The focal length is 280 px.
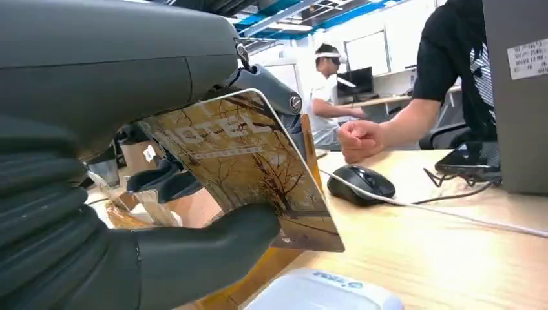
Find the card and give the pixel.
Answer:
[249, 175]

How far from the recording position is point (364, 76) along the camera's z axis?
8.380 feet
